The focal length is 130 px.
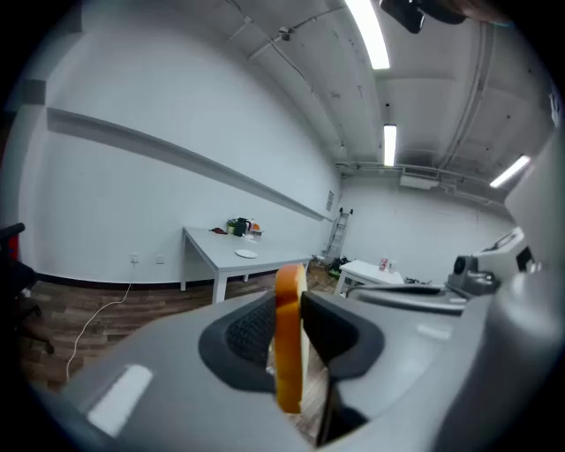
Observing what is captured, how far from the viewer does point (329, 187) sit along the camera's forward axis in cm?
327.4

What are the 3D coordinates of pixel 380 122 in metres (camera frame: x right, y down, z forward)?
(1.714, -1.853, 1.701)

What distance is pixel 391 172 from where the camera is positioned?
2.971 meters

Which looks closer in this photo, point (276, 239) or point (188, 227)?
point (188, 227)

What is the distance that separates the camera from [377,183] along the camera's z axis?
10.858 ft

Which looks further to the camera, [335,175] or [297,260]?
[335,175]

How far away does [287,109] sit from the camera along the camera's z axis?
1.680m

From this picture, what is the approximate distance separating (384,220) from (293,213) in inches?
103.04

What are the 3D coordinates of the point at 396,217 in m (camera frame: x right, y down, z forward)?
(3.014, -0.224, 2.929)

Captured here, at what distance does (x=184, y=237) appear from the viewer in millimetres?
1191

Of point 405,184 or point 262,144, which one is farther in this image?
point 405,184

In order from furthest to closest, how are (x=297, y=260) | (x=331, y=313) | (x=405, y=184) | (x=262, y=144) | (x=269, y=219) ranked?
(x=405, y=184), (x=269, y=219), (x=262, y=144), (x=297, y=260), (x=331, y=313)

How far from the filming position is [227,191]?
146.9cm

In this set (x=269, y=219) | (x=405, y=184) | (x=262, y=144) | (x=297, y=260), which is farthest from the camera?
(x=405, y=184)

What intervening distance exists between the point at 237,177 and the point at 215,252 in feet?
3.577

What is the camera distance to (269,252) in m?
1.120

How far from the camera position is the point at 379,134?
197.0 cm

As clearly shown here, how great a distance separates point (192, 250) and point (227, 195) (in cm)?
73.9

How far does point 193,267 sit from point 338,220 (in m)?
3.709

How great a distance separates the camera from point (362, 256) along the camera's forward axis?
3.322 m

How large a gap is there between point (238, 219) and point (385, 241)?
3.605 metres

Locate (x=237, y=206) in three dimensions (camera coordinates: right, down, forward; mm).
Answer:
(-580, -251, 1621)

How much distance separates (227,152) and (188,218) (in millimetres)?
796
